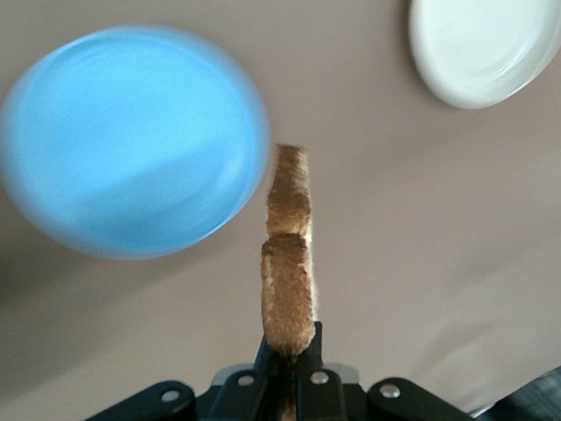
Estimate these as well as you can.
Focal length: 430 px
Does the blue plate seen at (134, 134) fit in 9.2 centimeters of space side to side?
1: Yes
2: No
2
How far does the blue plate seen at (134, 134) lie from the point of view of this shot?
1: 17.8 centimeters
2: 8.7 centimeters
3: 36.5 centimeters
3
